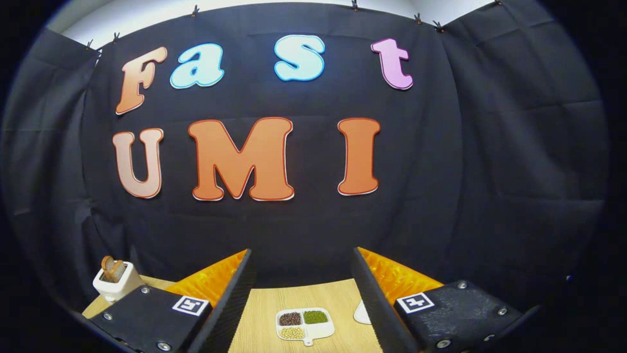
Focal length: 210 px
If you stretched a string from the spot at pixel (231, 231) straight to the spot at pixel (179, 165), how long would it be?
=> Approximately 30.9 cm.
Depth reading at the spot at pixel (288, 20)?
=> Approximately 55.7 cm.
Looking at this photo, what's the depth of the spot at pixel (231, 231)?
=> Approximately 66.3 cm.
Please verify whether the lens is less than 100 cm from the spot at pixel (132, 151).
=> Yes.
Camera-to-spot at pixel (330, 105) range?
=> Approximately 63.4 cm.
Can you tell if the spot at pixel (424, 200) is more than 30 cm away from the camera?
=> Yes.
